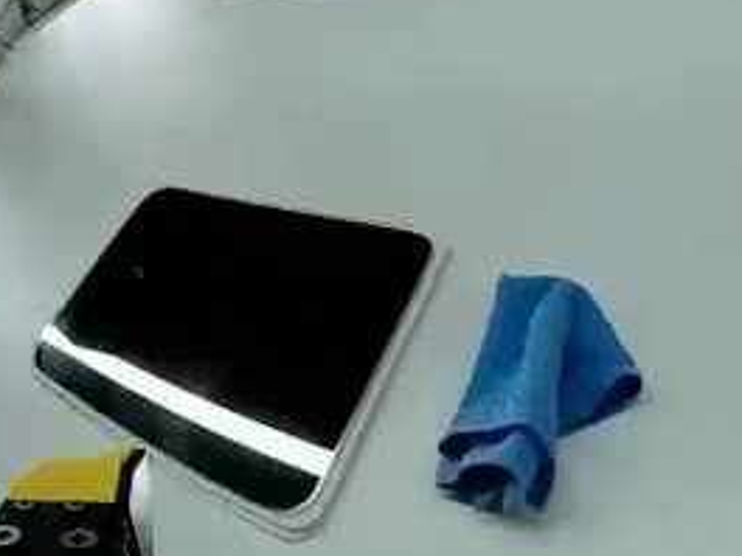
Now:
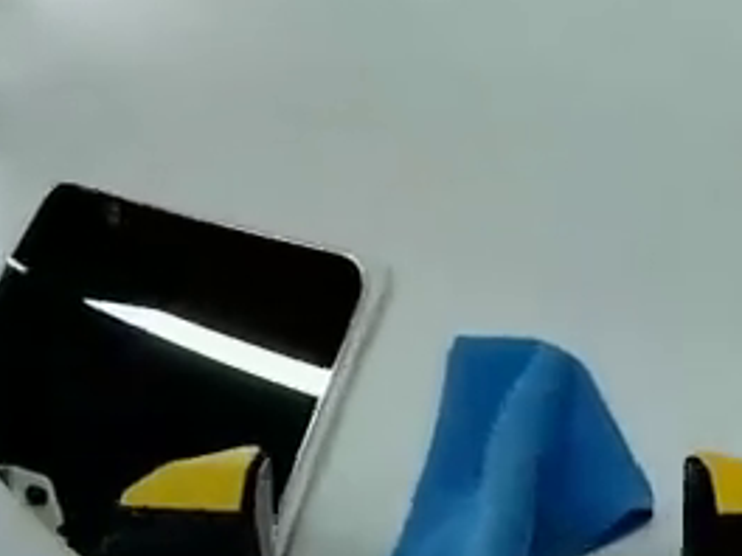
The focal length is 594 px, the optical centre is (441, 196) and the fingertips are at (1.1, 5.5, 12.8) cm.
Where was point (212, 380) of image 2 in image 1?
[302, 327]
